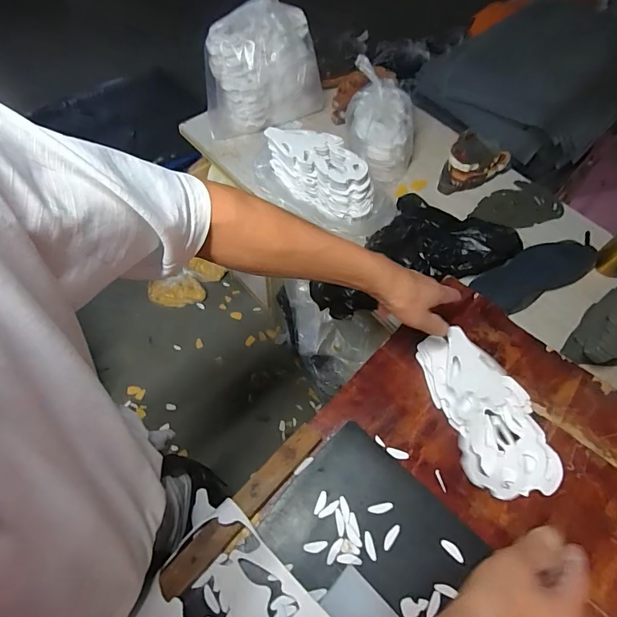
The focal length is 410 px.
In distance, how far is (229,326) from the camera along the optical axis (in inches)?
65.48

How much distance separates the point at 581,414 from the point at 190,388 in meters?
1.249

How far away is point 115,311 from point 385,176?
1185mm

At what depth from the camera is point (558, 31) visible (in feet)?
4.876

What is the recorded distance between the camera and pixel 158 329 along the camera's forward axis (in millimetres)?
1630

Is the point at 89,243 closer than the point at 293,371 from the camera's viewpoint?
Yes

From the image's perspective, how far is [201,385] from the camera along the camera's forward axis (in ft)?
5.032

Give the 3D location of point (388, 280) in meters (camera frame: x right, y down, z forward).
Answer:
(0.094, -0.033, 0.484)

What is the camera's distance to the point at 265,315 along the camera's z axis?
1675 mm

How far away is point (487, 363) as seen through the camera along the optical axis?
1.968 ft

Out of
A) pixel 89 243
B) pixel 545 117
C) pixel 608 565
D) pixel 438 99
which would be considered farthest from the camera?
pixel 438 99

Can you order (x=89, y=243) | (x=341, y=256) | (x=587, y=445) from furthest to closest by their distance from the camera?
(x=587, y=445), (x=341, y=256), (x=89, y=243)

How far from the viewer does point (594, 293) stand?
882 millimetres

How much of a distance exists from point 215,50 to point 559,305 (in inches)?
37.01

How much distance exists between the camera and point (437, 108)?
1.587 meters

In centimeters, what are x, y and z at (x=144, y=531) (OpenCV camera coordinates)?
(-17.0, 23.1, 42.9)

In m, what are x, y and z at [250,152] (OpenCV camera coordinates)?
(-0.158, -0.427, 1.130)

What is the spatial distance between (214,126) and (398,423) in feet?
3.034

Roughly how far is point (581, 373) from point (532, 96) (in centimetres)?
119.6

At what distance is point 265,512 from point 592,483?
0.445 metres

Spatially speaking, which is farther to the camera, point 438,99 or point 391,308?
point 438,99

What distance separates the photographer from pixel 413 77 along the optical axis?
1.781 m

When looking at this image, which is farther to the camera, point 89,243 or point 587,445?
point 587,445
